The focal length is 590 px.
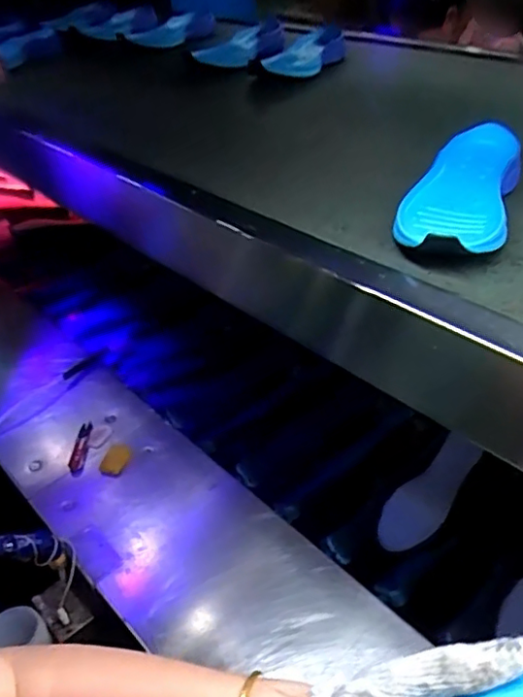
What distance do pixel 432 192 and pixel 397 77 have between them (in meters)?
0.752

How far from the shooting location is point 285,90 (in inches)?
44.26

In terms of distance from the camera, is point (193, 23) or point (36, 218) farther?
point (36, 218)

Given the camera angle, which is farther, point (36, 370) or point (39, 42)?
point (39, 42)

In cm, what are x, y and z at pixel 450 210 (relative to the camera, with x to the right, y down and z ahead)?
(18.4, -13.4, 57.5)

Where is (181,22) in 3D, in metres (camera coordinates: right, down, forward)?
(-0.192, -0.784, 1.451)

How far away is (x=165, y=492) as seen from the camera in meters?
0.884

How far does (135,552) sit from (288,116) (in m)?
0.847

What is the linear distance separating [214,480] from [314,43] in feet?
2.800

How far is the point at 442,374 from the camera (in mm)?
601

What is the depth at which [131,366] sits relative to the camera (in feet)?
3.944

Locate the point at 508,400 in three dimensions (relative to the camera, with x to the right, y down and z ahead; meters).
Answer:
(0.266, 0.056, 0.628)

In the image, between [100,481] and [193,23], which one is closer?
[100,481]

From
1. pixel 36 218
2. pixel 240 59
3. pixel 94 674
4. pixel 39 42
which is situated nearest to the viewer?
pixel 94 674

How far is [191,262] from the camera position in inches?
29.51

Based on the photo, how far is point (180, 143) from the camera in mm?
1328

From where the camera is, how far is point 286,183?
136.8cm

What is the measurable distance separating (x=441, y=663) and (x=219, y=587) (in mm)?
501

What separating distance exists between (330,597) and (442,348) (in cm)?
34.9

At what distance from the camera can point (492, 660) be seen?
27.5cm

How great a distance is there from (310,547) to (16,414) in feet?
1.888

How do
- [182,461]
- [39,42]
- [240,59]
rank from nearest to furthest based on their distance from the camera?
[182,461] < [240,59] < [39,42]

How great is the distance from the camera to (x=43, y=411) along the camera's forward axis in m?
1.054
